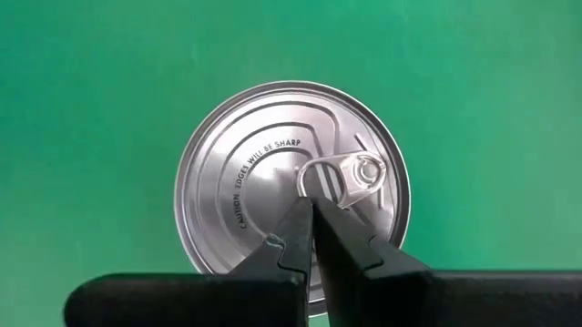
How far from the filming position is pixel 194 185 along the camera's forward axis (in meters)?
0.118

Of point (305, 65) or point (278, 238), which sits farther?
point (305, 65)

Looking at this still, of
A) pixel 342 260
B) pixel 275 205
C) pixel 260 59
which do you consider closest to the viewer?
pixel 342 260

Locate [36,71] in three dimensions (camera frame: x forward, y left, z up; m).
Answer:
(0.145, 0.127, 0.046)

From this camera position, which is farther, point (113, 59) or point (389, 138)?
point (113, 59)

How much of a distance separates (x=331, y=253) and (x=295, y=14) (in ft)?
0.365

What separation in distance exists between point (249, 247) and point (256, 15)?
0.105m

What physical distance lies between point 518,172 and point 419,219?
0.048 m

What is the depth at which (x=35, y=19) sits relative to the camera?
14.6 centimetres

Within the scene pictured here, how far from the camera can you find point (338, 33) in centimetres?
13.7

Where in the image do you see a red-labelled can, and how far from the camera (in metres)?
(291,186), 0.120 metres

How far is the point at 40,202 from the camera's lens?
0.143 meters

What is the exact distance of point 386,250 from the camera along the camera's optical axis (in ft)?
0.221

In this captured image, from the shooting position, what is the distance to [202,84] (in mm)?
140

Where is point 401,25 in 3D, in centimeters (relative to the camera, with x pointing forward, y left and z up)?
(13.6, -5.1, 6.3)

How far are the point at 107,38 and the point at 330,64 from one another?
10.9 cm

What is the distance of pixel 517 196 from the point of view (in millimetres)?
130

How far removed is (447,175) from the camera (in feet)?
0.435
